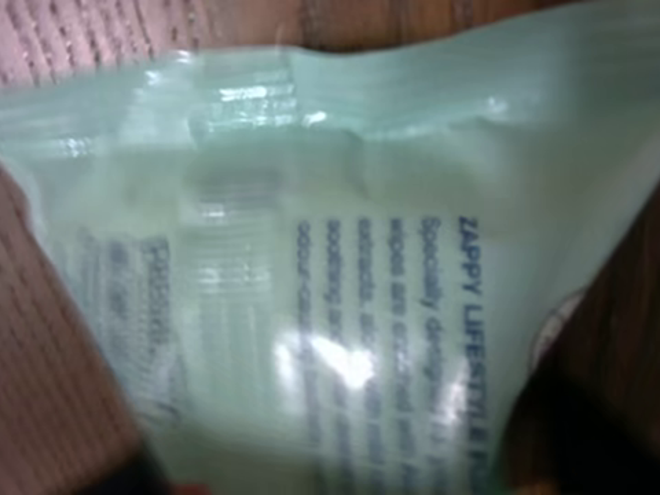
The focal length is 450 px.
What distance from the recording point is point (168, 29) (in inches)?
2.69

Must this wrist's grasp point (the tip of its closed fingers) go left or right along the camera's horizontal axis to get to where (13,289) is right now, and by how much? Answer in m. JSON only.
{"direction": "left", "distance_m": 0.068}

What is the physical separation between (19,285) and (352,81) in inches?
2.94

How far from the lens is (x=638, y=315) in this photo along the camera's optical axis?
8.4cm

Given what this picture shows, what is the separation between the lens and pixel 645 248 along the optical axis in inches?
3.06

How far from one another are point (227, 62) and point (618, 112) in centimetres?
6.1

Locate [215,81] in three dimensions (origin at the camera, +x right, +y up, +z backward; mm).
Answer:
(-18, 26, -70)

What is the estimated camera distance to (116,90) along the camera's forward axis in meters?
0.072

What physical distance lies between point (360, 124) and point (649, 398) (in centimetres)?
8.8

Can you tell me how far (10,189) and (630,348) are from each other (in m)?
0.122

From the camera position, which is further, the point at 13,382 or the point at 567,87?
the point at 13,382

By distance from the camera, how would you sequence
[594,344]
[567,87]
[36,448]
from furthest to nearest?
[36,448], [594,344], [567,87]

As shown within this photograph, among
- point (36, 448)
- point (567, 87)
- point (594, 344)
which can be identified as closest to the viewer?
point (567, 87)

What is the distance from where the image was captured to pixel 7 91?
0.074m

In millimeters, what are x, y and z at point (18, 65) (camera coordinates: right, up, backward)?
(-48, 28, -72)

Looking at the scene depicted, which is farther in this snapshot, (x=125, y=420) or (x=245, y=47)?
(x=125, y=420)

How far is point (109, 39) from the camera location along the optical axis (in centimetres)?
7.0

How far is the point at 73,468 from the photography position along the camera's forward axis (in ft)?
0.373

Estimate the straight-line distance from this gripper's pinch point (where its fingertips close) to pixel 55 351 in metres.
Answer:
0.065

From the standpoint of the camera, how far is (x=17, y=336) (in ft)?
0.316

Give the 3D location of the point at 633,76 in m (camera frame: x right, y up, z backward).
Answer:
(0.046, 0.026, -0.064)

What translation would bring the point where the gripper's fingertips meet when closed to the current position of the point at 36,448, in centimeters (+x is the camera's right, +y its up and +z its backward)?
(-7.7, -1.4, -1.6)

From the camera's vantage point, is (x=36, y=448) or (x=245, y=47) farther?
(x=36, y=448)

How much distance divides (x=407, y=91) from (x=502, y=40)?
1.6 cm

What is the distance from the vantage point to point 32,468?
11.4 centimetres

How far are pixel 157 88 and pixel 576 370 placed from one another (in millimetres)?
96
